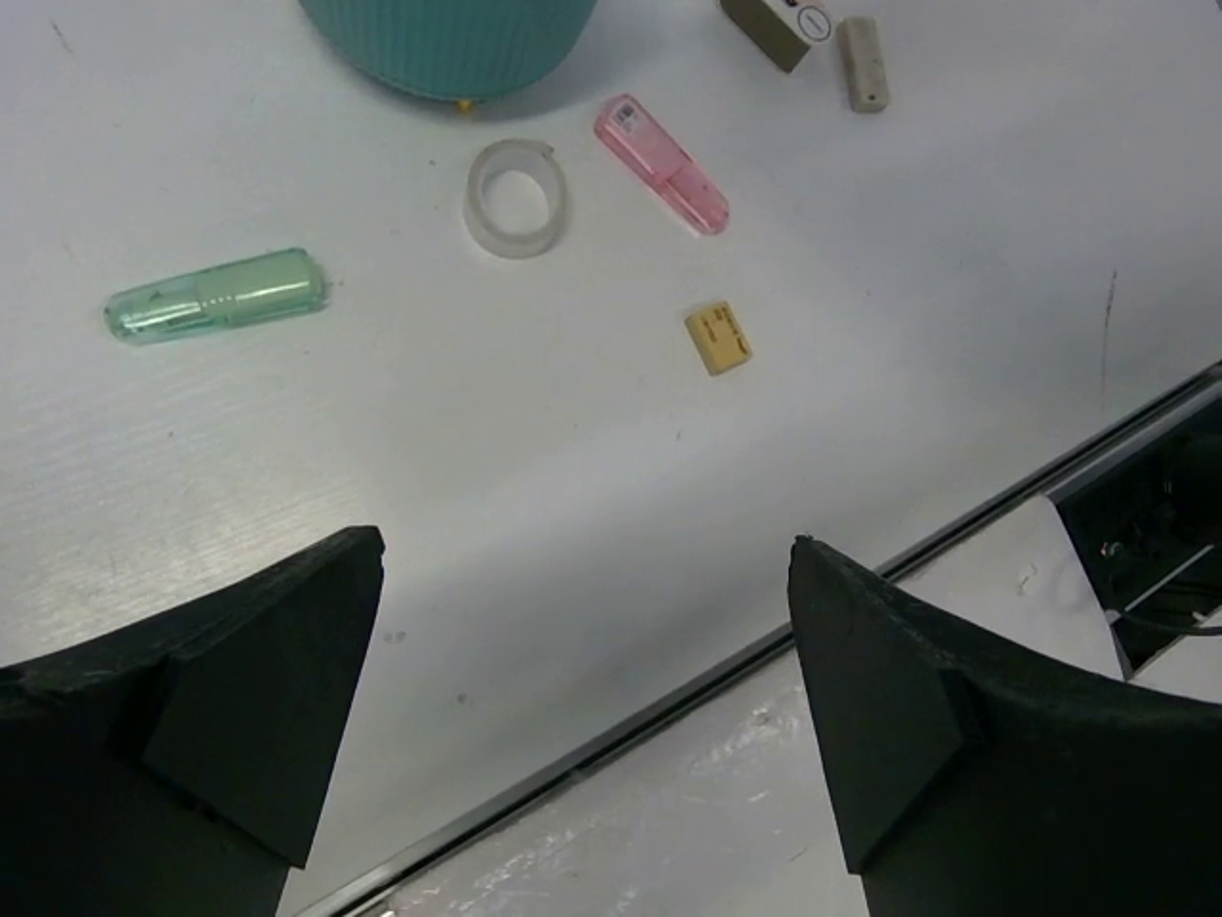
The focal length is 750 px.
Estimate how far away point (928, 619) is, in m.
0.10
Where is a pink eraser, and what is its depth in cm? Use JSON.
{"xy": [661, 165], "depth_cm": 38.2}
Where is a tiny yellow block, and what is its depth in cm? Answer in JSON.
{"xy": [718, 337], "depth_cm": 37.9}
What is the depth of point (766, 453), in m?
0.39
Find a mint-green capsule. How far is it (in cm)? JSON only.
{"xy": [214, 297], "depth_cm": 31.2}
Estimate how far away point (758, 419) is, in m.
0.39
